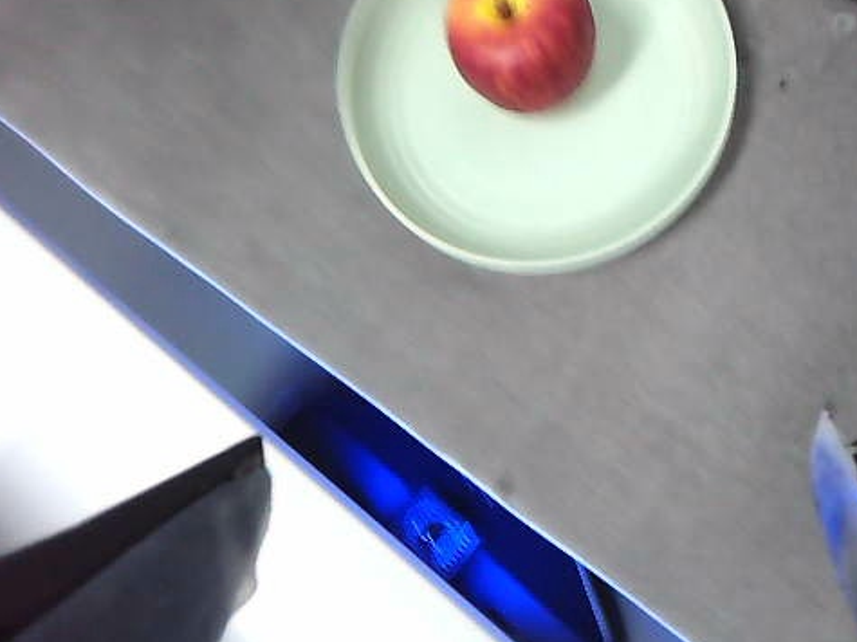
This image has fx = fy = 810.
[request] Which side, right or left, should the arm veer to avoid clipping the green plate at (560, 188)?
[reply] left
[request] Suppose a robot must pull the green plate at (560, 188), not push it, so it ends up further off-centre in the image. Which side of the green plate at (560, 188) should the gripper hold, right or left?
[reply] right
